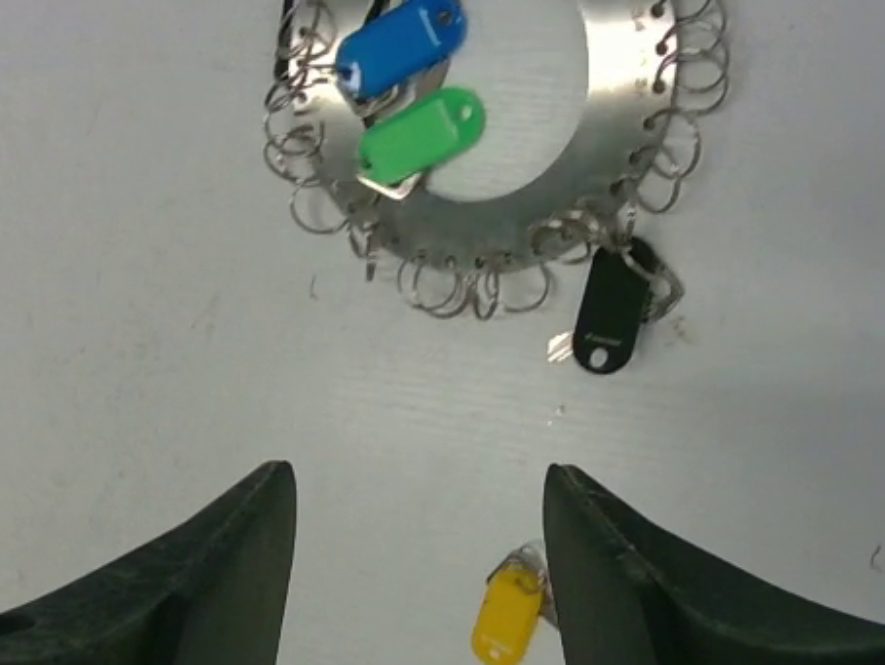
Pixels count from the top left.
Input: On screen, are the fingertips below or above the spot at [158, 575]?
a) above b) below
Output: a
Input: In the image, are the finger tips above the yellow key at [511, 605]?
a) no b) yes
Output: b
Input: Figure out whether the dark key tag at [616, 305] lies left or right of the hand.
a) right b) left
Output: a
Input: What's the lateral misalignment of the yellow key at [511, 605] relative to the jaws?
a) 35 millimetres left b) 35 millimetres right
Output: b
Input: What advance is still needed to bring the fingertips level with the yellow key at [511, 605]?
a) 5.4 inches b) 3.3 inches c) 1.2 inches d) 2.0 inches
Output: d
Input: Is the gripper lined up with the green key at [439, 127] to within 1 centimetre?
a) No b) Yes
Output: a
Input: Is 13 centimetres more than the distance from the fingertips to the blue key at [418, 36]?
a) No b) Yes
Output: a
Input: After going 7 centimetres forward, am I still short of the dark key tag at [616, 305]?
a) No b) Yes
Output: b
